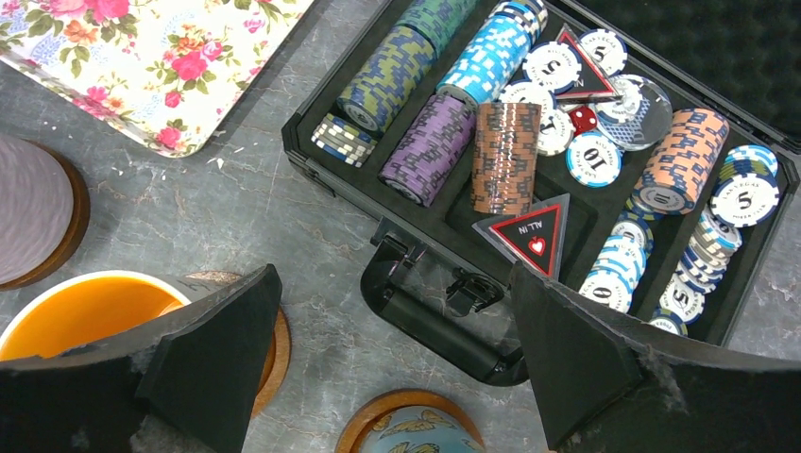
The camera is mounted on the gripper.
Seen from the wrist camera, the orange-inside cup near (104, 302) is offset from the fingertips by 5.7 inches to the left.
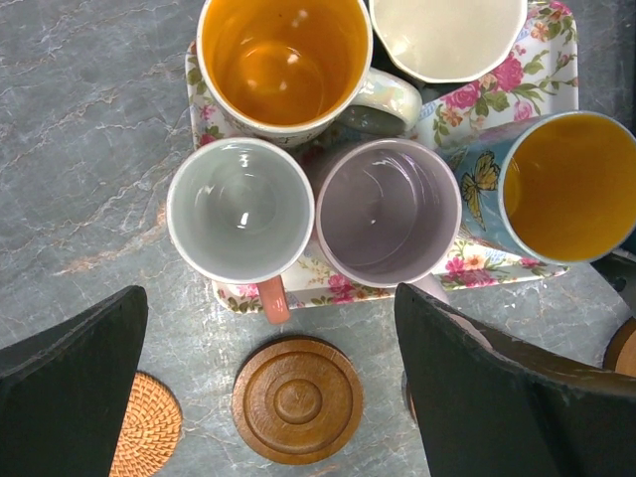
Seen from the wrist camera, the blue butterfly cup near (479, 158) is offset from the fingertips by 5.0 inches to the right.
